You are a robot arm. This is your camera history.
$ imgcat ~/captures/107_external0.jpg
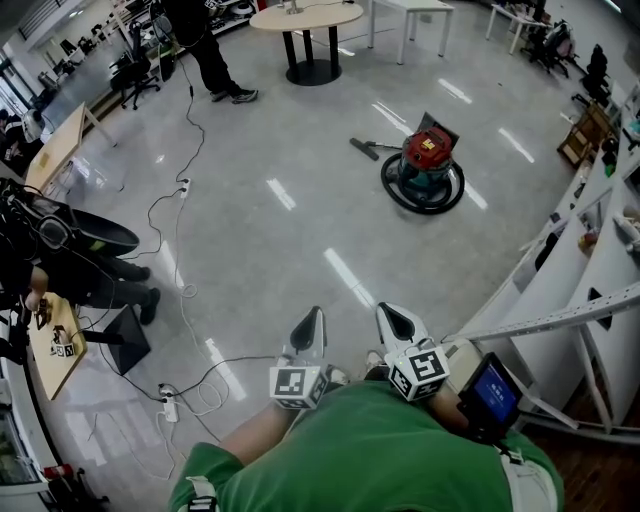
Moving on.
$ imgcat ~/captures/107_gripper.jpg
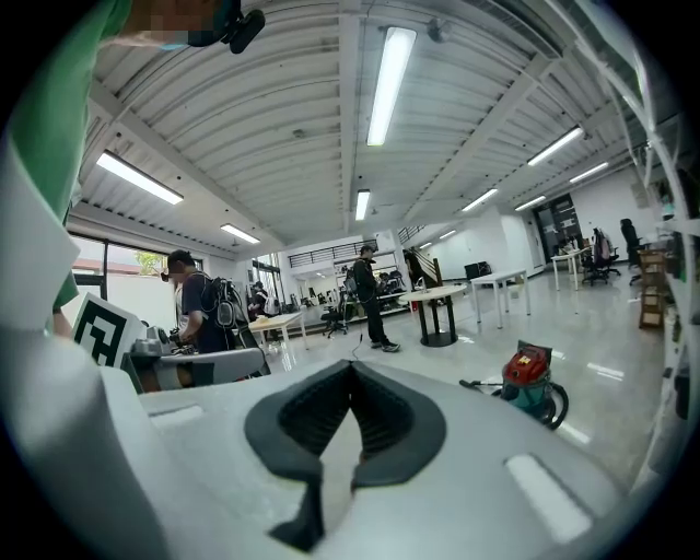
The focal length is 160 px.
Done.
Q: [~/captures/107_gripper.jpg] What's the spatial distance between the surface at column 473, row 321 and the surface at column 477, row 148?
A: I get 2.85m.
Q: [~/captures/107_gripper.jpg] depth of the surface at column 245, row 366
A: Its depth is about 0.14m.
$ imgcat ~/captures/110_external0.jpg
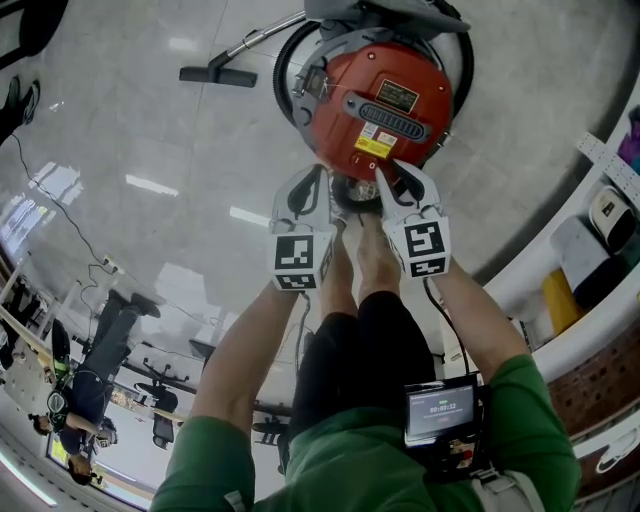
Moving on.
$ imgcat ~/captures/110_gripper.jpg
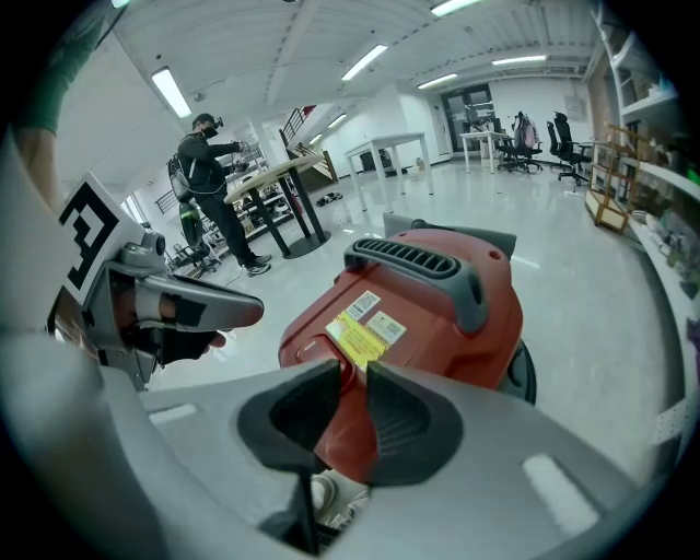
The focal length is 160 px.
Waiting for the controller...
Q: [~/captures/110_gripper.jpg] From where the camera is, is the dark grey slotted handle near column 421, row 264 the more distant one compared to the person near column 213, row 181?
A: no
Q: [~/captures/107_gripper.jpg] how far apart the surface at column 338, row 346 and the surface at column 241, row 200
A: 3.16m
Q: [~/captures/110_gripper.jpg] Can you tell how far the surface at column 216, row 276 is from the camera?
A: 2.18m or so.
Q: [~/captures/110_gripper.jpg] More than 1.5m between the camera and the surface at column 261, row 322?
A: no
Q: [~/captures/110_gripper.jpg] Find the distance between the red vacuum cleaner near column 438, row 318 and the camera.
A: About 0.12m from the camera.
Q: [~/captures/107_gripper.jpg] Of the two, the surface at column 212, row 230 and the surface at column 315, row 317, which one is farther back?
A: The surface at column 315, row 317 sits farther back.
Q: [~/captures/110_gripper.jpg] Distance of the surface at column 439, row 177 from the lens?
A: I'd estimate 2.61m.
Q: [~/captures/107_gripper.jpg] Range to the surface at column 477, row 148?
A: Depth: 1.67m.
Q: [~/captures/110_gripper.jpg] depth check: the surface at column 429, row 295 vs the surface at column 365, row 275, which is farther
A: The surface at column 365, row 275 is farther.
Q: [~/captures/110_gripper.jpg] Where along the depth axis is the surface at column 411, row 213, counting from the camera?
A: Looks like 1.48m.
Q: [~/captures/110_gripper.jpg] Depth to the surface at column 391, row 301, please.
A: I'd say 0.14m.
